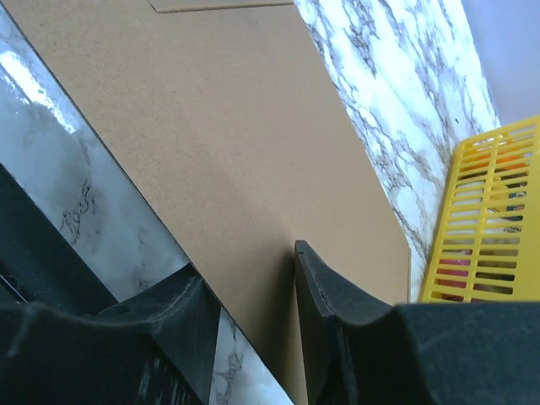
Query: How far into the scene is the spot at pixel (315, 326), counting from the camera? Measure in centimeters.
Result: I'd say 8.0 cm.
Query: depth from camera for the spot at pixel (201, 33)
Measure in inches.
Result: 5.7 in, roughly.
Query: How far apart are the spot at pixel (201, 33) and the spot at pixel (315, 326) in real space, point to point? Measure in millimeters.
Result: Straight line: 130 mm.
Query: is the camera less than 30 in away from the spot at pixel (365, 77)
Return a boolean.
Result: true
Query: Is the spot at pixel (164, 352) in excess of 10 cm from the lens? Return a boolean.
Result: false
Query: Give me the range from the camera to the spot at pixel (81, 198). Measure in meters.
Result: Roughly 0.218 m from the viewpoint.
